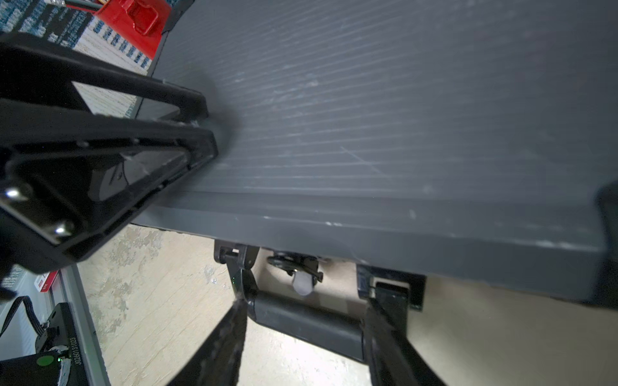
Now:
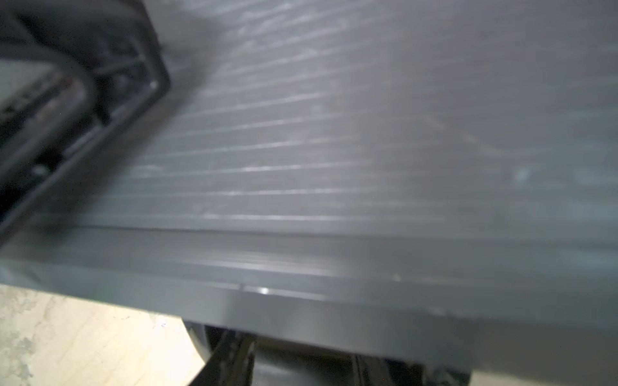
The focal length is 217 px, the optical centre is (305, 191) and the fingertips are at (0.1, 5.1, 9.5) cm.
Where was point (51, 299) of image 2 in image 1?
[144, 258]
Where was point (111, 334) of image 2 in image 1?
[180, 285]
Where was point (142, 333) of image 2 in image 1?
[199, 286]
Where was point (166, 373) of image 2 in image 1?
[212, 315]
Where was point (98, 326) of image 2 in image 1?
[171, 279]
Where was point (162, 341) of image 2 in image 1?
[211, 293]
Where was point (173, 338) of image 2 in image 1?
[219, 291]
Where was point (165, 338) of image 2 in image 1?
[214, 291]
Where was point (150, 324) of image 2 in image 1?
[205, 280]
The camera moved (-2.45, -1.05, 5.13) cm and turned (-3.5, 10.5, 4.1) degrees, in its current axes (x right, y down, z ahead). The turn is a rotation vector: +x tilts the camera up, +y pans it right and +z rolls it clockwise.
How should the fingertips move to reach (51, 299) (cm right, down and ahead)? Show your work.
Same point in image 1: (144, 258)
Lens distortion: small
Corrected for the turn = (144, 258) rotated by (3.5, -10.5, -4.1) degrees = (82, 268)
Disparity in x = 82 - 51 = 31 px
Pixels from centre = 82 - 305 = -223 px
Depth = (focal length × move right - pixels from centre × move ahead) / disparity = (217 × (-2.45) - (-223) × 5.13) / 31 = (-531.65 - (-1143.99)) / 31 = 612.34 / 31 = 19.8 cm
Right of the camera ≈ -23.2 cm
Down from the camera ≈ 9.3 cm
Offset = (right, down, depth) - fingertips = (-23.2, 9.3, 19.8) - (0.1, 5.1, 9.5) = (-23.3, 4.2, 10.3) cm
Between the fingers? no
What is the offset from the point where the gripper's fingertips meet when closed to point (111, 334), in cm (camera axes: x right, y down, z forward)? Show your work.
Same point in image 1: (180, 285)
Lens distortion: small
Corrected for the turn = (180, 285) rotated by (3.5, -10.5, -4.1) degrees = (133, 292)
Disparity in y = 292 - 334 = -42 px
Pixels from centre = 292 - 191 = 101 px
Depth = (focal length × move down - pixels from centre × move ahead) / disparity = (217 × (-1.05) - 101 × 5.13) / (-42) = (-227.85 - 518.13) / (-42) = -745.98 / (-42) = 17.8 cm
Right of the camera ≈ -16.0 cm
Down from the camera ≈ 10.9 cm
Offset = (right, down, depth) - fingertips = (-16.0, 10.9, 17.8) - (0.1, 5.1, 9.5) = (-16.1, 5.8, 8.3) cm
Between the fingers? no
